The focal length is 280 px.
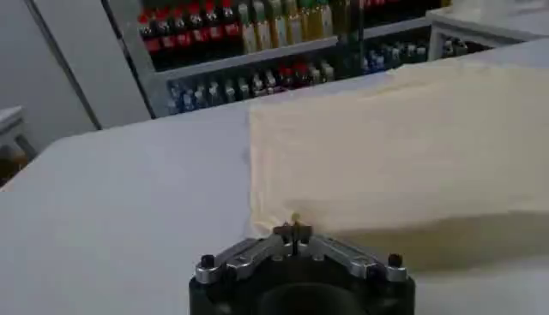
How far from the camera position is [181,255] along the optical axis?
1.013 ft

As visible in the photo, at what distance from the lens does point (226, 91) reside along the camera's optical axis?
1.457 metres

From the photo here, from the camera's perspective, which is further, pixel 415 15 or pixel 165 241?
pixel 415 15

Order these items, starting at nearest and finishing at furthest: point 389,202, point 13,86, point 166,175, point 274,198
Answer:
point 389,202, point 274,198, point 166,175, point 13,86

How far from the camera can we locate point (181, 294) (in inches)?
10.59

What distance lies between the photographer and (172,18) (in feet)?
4.021

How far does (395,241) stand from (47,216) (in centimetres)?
46.4

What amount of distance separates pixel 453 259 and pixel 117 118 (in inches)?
86.52

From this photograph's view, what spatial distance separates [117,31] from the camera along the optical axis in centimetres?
111.6

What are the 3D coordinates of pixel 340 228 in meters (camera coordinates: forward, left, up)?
(0.302, -0.070, -0.071)

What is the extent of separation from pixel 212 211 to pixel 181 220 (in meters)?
0.039

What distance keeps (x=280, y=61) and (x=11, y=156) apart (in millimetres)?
1991

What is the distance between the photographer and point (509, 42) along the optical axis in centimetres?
83.9

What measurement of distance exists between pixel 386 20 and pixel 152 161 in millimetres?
1305

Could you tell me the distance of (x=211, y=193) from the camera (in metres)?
0.389

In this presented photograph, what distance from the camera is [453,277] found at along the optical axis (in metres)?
0.240

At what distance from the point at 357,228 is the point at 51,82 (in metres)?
2.239

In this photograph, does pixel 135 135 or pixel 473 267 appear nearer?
pixel 473 267

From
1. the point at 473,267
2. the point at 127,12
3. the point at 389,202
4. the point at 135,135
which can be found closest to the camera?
the point at 473,267

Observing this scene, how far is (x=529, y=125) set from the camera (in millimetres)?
396

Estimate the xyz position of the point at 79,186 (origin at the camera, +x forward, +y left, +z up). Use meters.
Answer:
(0.459, 0.320, -0.041)

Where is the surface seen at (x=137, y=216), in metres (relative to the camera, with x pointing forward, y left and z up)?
(0.375, 0.183, -0.073)

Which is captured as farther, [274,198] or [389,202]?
[274,198]
